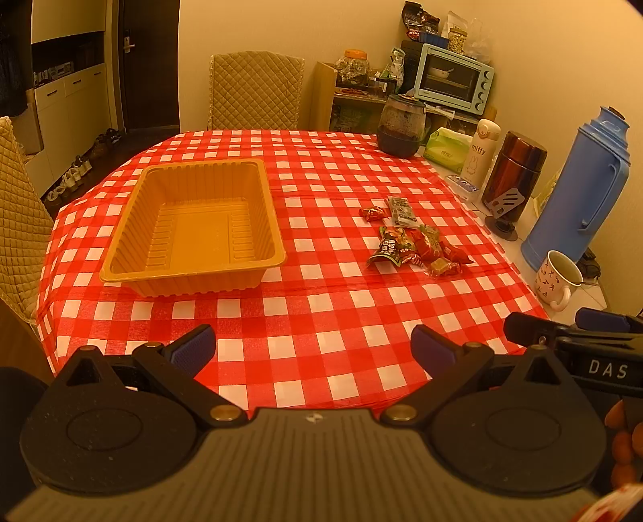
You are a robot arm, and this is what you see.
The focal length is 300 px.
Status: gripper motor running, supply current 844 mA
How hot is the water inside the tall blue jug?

Can't tell from the photo.

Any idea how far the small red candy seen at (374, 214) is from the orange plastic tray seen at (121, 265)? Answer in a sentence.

distance from the small red candy seen at (374, 214) to the orange plastic tray seen at (121, 265) is roughly 40.7 centimetres

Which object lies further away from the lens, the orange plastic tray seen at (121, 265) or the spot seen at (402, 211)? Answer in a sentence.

Of the orange plastic tray seen at (121, 265) and the spot seen at (402, 211), the more distant from the viewpoint is the spot seen at (402, 211).

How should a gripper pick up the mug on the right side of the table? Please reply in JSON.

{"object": "mug", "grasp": "by the handle or around the body", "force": "gentle but firm", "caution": "keep it upright in case there is liquid inside"}

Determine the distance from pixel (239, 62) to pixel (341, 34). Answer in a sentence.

Measured in 3D, the distance from pixel (239, 62) to pixel (341, 34) is 57.9 centimetres.

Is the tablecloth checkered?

Yes, it is.

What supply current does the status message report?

The status message reports a supply current of 844 mA.

